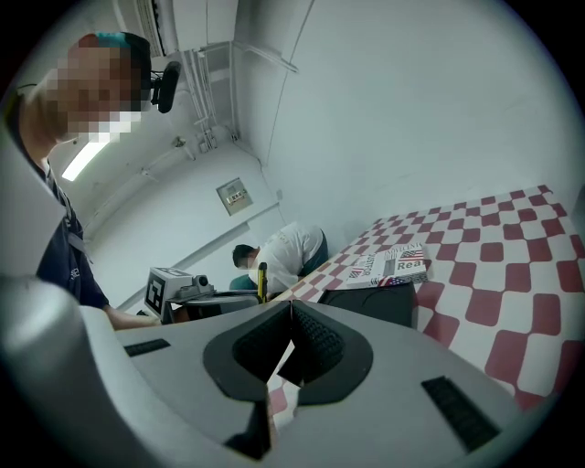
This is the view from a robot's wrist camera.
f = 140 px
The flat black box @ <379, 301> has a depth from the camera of 25.7 cm.
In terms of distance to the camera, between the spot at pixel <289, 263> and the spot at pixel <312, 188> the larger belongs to the spot at pixel <312, 188>.
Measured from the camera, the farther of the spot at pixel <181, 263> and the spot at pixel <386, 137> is the spot at pixel <181, 263>.
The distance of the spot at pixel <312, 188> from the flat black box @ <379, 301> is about 137.0 cm.
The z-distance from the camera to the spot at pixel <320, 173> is 121.8 cm.
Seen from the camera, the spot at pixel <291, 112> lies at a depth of 102.0 cm.
